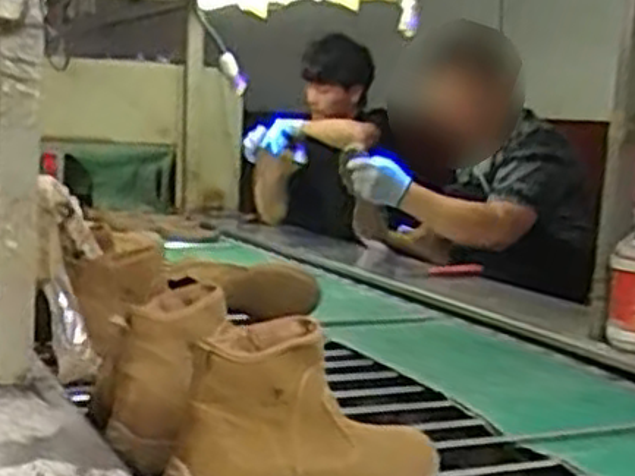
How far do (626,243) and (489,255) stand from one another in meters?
0.932

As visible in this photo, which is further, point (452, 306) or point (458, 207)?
point (458, 207)

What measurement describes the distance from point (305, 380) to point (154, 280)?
0.494 metres

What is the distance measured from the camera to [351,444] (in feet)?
3.106

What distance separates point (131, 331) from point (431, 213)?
1678mm

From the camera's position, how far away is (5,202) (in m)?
1.167

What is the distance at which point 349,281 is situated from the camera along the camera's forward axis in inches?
94.51

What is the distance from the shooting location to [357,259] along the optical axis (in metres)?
2.774

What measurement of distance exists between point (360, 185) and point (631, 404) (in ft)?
4.487

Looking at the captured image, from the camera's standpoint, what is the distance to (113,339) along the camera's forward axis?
1.365 metres

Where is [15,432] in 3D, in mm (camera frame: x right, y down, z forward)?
(-324, 209, 1015)

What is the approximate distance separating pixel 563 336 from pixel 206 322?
0.831 meters

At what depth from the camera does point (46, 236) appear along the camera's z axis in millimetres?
1249

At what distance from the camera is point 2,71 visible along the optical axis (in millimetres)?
1178

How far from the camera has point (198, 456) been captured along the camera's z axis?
89.5cm

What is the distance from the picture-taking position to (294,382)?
912 millimetres

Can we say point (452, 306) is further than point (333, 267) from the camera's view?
No

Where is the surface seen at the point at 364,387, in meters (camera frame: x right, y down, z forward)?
(0.071, 0.227, 1.474)

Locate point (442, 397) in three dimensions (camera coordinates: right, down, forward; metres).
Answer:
(0.173, 0.223, 1.359)

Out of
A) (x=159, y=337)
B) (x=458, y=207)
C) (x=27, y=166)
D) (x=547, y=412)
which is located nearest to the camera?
(x=159, y=337)

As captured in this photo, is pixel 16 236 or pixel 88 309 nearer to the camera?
pixel 16 236

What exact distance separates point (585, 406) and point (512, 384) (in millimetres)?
188

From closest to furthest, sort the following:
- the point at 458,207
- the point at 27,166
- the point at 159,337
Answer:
the point at 159,337 → the point at 27,166 → the point at 458,207
